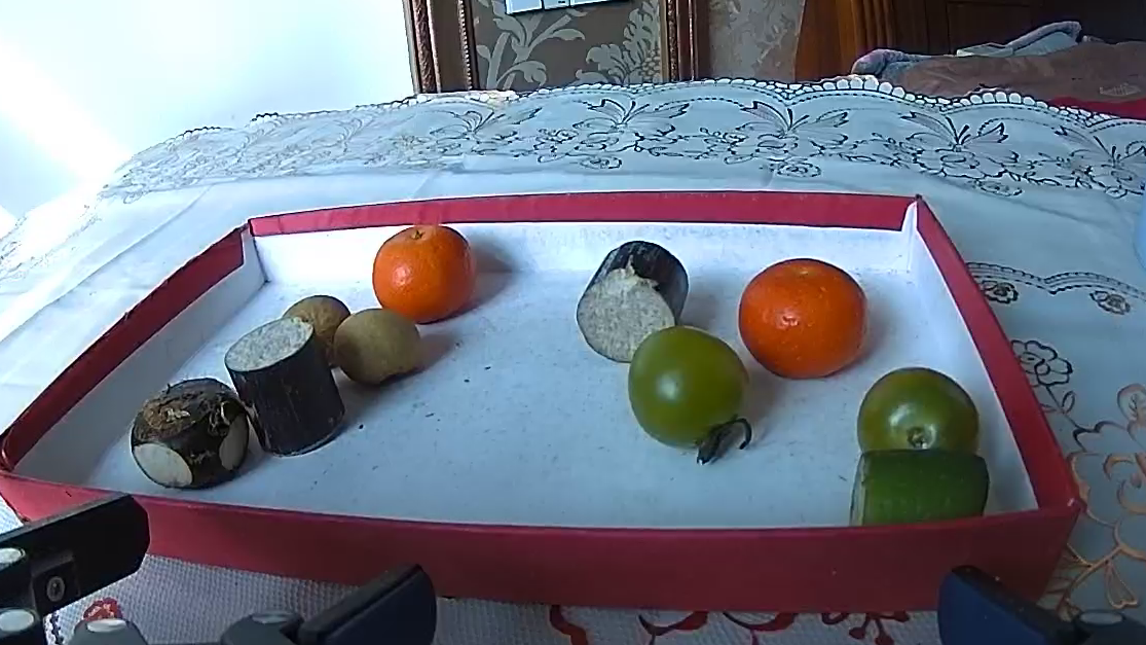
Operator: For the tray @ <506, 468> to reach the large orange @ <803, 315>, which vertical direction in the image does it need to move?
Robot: Up
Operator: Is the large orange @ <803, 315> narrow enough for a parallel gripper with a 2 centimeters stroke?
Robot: No
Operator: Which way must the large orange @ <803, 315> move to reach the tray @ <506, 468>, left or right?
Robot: Left
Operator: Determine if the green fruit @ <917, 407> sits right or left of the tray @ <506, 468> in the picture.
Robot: Right
